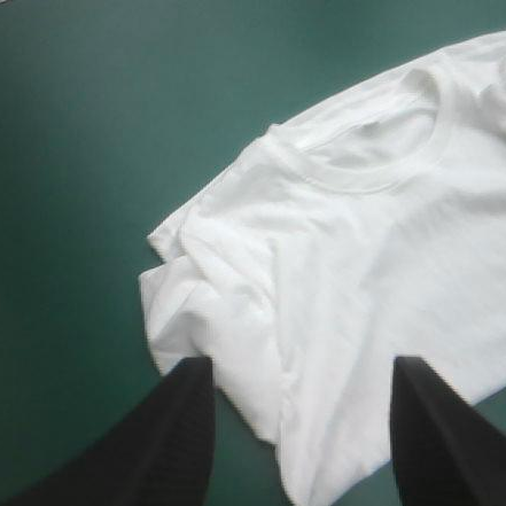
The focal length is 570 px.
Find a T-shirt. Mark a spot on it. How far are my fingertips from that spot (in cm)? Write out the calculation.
Where the fingertips would meet: pixel (309, 396), depth ≈ 12.0 cm
T-shirt: pixel (450, 215), depth ≈ 48.9 cm
Ahead = object depth - fingertip depth = 48.9 - 12.0 = 36.9 cm
Right of the fingertips ≈ 12.6 cm
Down from the fingertips ≈ -5.9 cm
Straight-line distance = √(ahead² + right² + down²) = √(36.9² + 12.6² + (-5.9)²) = 39.4 cm
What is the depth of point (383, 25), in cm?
58.2
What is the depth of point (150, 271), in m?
0.459
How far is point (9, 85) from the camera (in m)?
0.536
